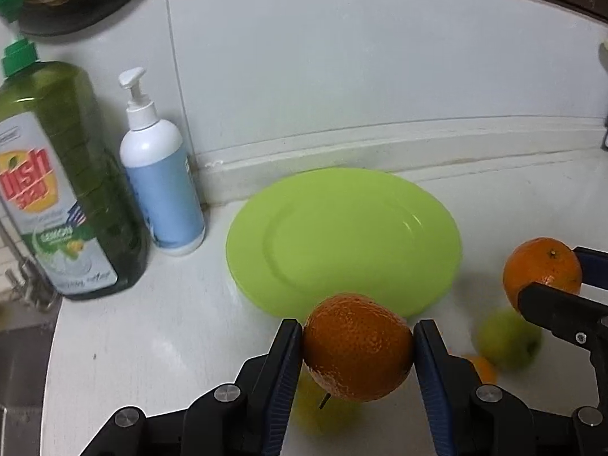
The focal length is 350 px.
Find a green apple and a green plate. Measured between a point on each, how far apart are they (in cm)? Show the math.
Green apple: pixel (507, 339), depth ≈ 21.9 cm
Green plate: pixel (319, 235), depth ≈ 34.7 cm
Gap in the image plane ≈ 16.1 cm
Depth gap = 34.7 − 21.9 = 12.8 cm
Total distance = √(gap in the image plane² + depth gap²) = √(16.1² + 12.8²) = 20.6 cm
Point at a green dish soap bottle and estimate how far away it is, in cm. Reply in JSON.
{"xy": [64, 191], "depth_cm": 19.8}
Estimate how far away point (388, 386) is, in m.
0.108
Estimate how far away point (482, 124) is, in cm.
45.7
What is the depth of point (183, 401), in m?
0.215
